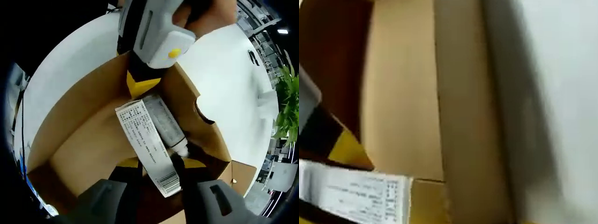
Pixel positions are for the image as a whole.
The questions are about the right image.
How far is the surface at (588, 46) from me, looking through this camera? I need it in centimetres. 14.6 centimetres
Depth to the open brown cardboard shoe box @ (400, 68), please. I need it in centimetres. 21.8 centimetres
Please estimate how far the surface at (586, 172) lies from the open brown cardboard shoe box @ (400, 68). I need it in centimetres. 17.4 centimetres
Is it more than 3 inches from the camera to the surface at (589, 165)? Yep
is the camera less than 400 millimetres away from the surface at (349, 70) Yep
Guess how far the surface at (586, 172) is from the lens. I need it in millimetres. 127 millimetres
